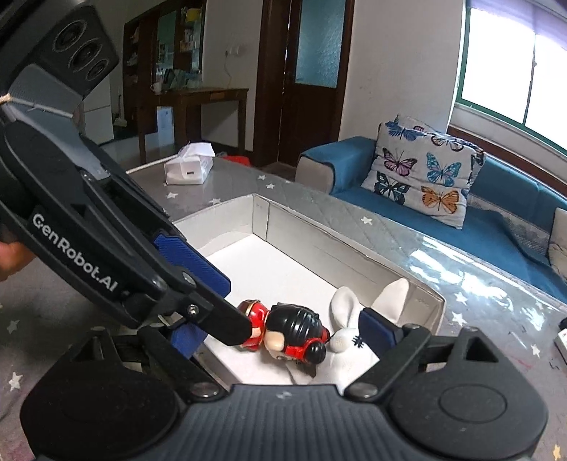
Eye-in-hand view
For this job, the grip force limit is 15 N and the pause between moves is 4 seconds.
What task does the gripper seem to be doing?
It seems to be picking up toys from an open box or putting them into it.

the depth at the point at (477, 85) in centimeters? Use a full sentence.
The camera is separated from the point at (477, 85) by 168.4 centimetres.

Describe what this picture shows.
A black gripper reaches over an open white box holding a shiny black-and-red object and a white long-eared toy, on a grey star-patterned surface with a blue sofa behind it.

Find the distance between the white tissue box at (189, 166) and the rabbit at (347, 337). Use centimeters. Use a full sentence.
The estimated distance from the rabbit at (347, 337) to the white tissue box at (189, 166) is 48.6 centimetres.

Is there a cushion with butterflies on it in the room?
Yes, a cushion with a butterfly print is on the sofa.

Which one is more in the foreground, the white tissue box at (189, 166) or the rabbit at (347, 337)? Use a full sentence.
Weighing the white tissue box at (189, 166) against the rabbit at (347, 337) for camera distance, the nearer is the rabbit.

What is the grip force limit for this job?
15 N

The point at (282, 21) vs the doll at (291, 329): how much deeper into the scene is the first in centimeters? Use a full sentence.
Subtracting the depth of the doll at (291, 329) from that of the point at (282, 21) gives 177.4 centimetres.

